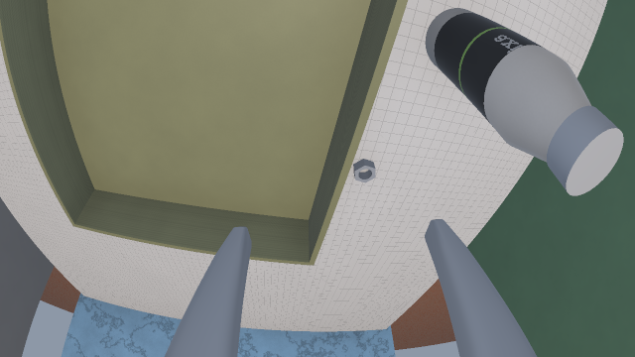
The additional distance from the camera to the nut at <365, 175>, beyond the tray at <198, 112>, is 44mm.
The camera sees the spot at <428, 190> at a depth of 245mm.
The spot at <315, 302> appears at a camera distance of 403mm.
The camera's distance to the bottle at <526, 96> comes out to 80mm.
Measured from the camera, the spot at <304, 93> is 176mm away.
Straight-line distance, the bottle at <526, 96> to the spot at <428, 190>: 172mm.
